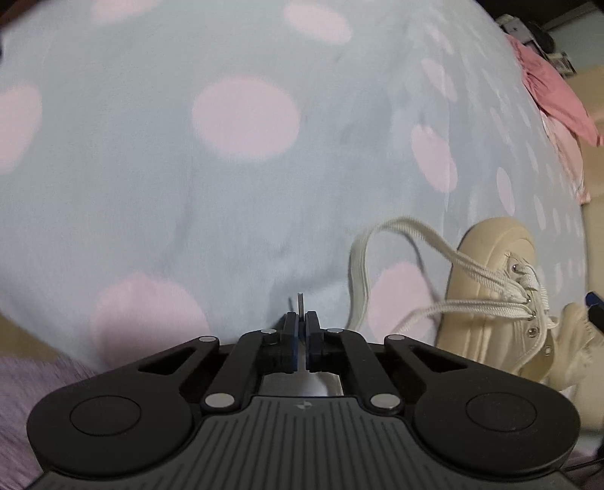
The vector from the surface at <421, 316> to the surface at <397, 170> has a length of 5.0 inches.
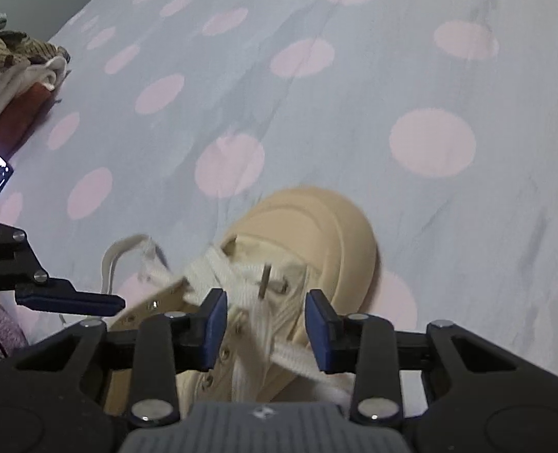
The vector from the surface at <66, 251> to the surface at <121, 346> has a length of 13.7 inches.
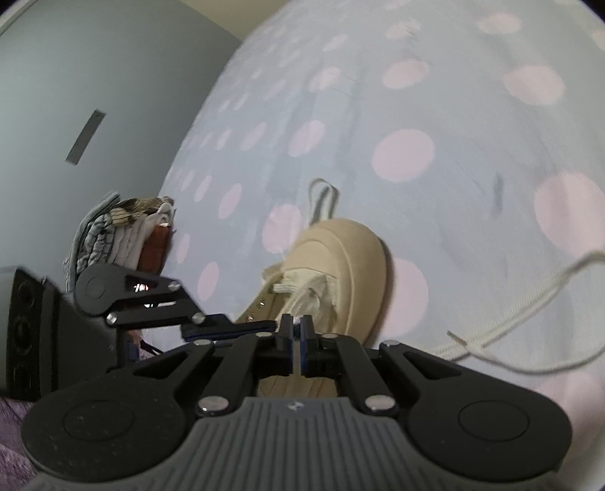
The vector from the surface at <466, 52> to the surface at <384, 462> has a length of 16.4 inches.
